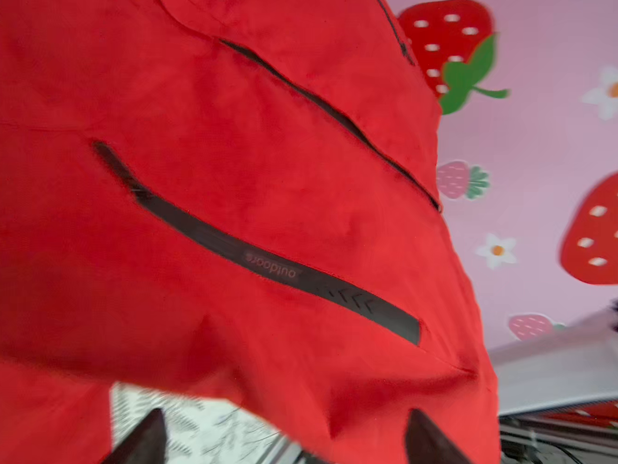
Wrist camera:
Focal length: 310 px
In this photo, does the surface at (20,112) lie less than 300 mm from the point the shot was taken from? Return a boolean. True
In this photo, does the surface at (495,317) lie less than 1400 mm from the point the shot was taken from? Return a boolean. True
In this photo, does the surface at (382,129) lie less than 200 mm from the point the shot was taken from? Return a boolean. False
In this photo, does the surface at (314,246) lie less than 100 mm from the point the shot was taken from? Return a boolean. False
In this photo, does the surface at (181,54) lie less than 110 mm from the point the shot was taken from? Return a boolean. False
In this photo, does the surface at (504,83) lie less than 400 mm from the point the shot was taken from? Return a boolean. False
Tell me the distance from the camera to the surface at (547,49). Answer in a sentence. From where the picture was taken, the surface at (547,49) is about 464 mm away.
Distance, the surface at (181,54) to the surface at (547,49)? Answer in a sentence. The distance separating the surface at (181,54) and the surface at (547,49) is roughly 501 mm.
